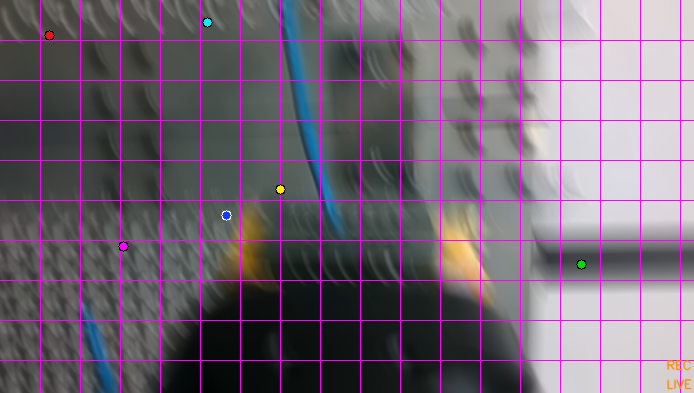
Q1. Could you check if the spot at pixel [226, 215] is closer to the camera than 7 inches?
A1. no

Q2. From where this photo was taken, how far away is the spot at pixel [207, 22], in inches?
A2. 12.6 inches

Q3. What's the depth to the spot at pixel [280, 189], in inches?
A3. 13.3 inches

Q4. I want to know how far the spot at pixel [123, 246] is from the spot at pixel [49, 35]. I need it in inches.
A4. 6.0 inches

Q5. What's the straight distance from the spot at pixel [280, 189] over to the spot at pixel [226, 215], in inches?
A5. 1.7 inches

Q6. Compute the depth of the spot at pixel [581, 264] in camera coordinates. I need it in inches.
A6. 14.1 inches

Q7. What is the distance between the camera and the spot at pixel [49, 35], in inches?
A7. 13.0 inches

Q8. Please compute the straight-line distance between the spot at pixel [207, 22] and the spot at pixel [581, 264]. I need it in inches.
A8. 12.2 inches

